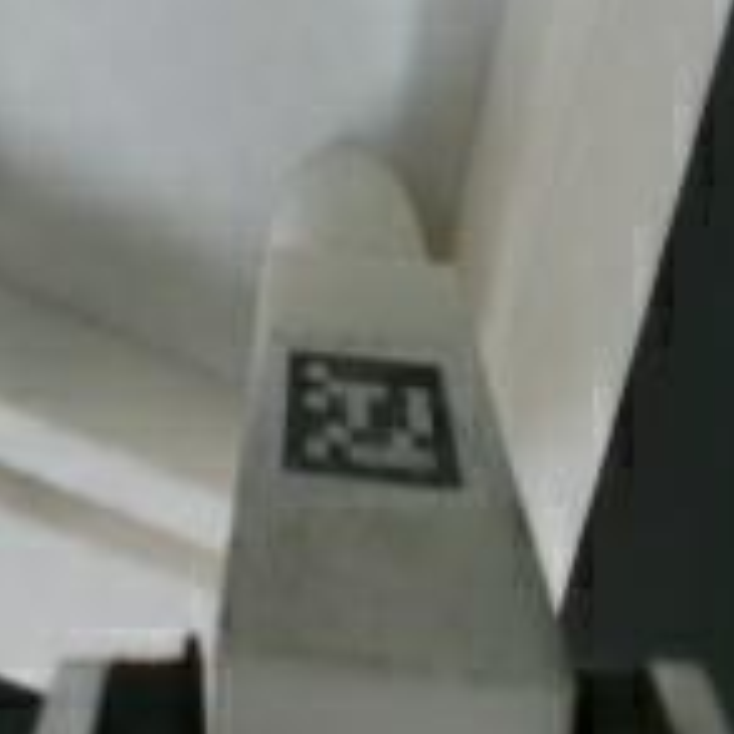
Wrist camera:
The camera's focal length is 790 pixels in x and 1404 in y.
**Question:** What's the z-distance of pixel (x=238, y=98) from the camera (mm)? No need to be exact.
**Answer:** about 150mm

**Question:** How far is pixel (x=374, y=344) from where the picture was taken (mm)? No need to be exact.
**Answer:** about 108mm

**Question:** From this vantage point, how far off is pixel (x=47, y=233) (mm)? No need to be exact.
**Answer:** about 152mm

